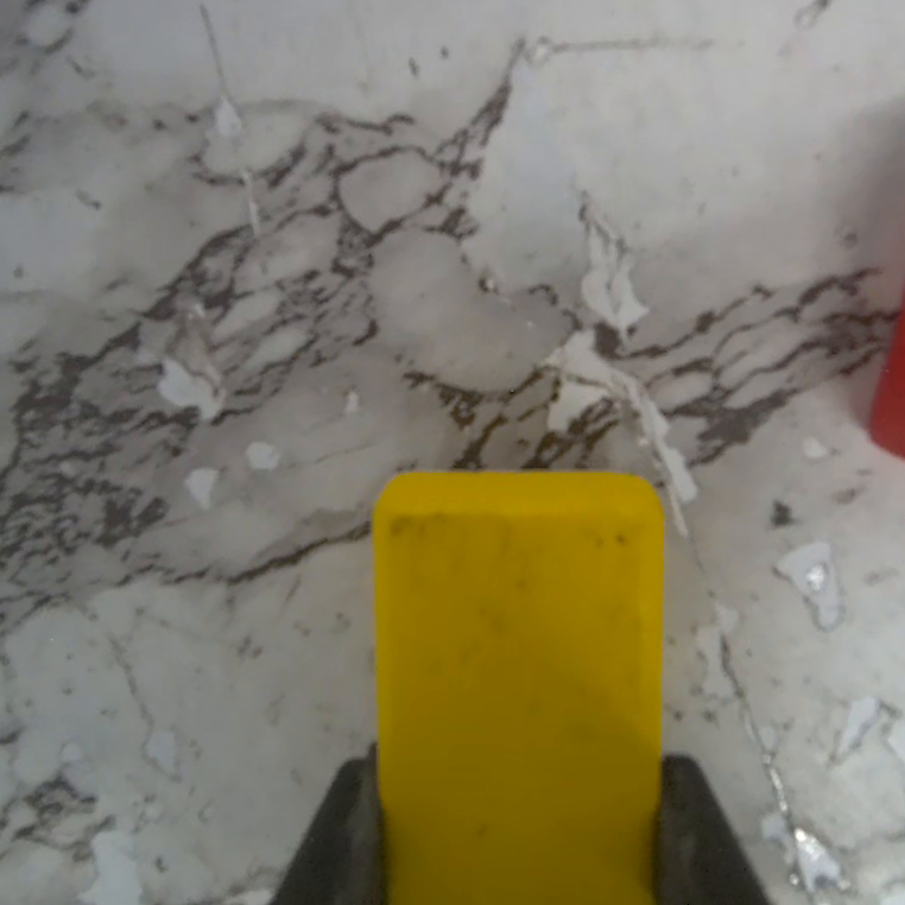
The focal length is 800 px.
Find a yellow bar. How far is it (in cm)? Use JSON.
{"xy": [513, 559], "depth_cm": 7.9}
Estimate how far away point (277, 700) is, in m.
0.107
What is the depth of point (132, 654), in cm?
10.8
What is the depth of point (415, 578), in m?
0.080
